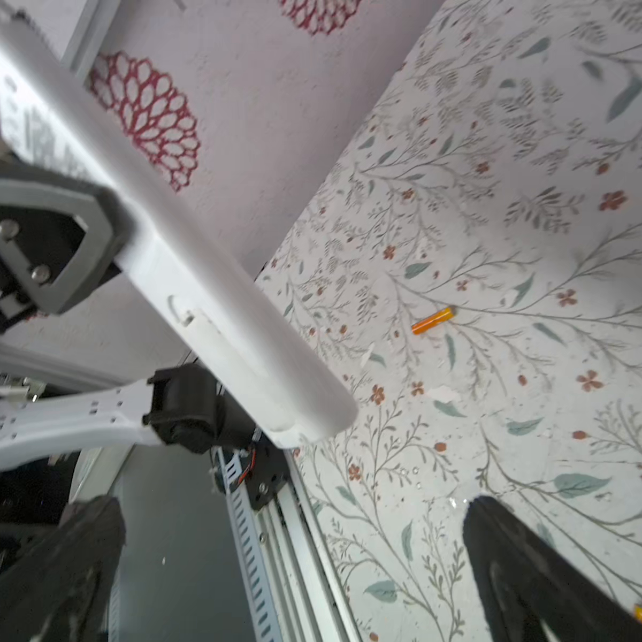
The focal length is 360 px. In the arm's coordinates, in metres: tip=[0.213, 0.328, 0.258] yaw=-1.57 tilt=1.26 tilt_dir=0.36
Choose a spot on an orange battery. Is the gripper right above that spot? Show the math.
Orange battery: pixel (444, 315)
Where the gripper would land: (572, 559)
Error right in the image ≈ -0.030 m
Error up in the image ≈ 0.187 m
Image right, in the arm's axes = (cos(yaw), sin(yaw)) = (cos(-1.57), sin(-1.57)) = (0.001, -1.000)
Image up, in the arm's axes = (-sin(yaw), cos(yaw)) = (1.000, 0.001)
Move = error right × image right + error up × image up = -0.030 × (0.001, -1.000) + 0.187 × (1.000, 0.001) = (0.187, 0.030) m
New position = tip + move = (0.213, 0.328) + (0.187, 0.030) = (0.400, 0.358) m
Length of the move = √(0.187² + 0.030²) = 0.189 m
Lined up (within 0.02 m)? 0.189 ≥ 0.02, so no
